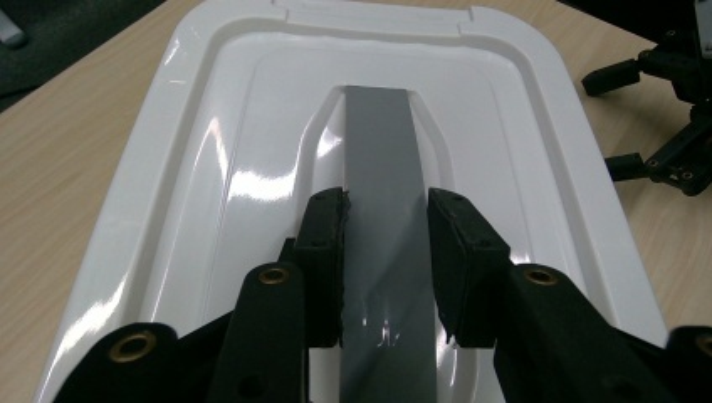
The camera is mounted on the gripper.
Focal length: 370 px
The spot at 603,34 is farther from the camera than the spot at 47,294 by 4.5 inches.
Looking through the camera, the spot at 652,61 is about 11.8 inches away.
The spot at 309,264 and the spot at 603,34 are 18.0 inches apart.
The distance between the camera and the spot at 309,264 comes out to 2.8 inches.
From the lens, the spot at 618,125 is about 13.2 inches away.
